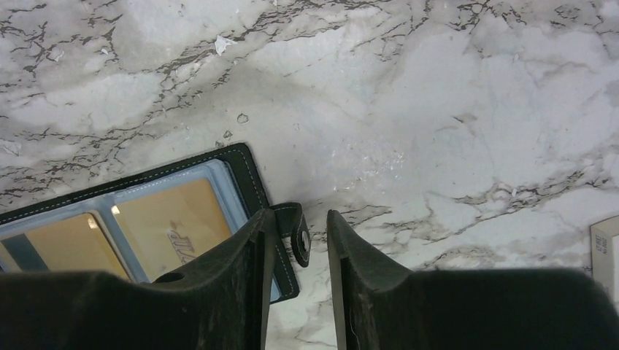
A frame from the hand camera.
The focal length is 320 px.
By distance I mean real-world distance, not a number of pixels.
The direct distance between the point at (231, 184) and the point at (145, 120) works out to 55 millimetres.
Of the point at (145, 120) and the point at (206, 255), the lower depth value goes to the point at (206, 255).
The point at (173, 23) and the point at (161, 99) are 37 millimetres apart.
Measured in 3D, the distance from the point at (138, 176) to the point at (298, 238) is 95 millimetres.
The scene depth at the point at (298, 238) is 183 millimetres.
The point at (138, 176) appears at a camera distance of 171 millimetres.
